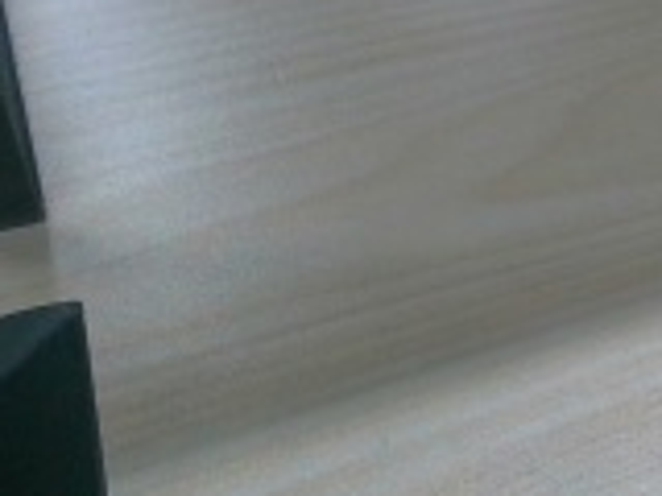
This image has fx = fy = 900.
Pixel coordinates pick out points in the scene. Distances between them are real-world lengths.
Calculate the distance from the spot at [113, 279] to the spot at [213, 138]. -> 34 mm
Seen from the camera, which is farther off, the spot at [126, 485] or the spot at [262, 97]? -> the spot at [262, 97]
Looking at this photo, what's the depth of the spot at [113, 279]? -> 131 mm
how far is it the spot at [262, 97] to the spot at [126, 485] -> 78 mm
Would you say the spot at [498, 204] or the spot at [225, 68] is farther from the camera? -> the spot at [225, 68]
